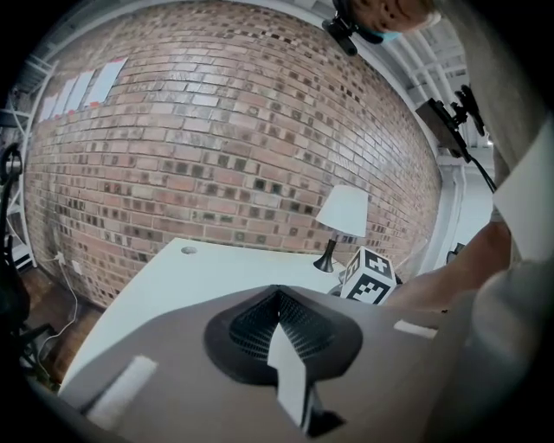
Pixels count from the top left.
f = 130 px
### Guess how far the point at (221, 271) is from the lens.
[1] 0.37 metres [2] 0.71 metres
1

### The point at (212, 165) and the point at (346, 123): which of them is farther from the lens?
[1] the point at (346, 123) [2] the point at (212, 165)
1

### Is the point at (343, 170) nearer the camera than the point at (216, 183), or is it the reverse?
[1] the point at (216, 183) [2] the point at (343, 170)
1

### nearer the camera? the point at (251, 298) or the point at (303, 215)
[1] the point at (251, 298) [2] the point at (303, 215)
1

### Estimate, in the real 3D scene, the distance from the point at (346, 123) to the point at (303, 215).
[1] 0.60 metres [2] 0.89 metres
1

